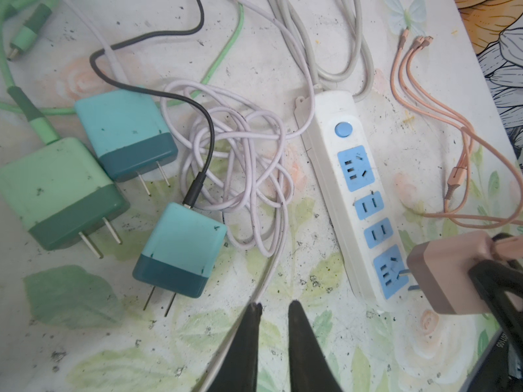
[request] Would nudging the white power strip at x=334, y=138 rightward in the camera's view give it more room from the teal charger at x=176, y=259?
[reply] Yes.
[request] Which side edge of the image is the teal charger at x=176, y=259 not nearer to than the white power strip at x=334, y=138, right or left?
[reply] Right.
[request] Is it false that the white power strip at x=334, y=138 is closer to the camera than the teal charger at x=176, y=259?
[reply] Yes.
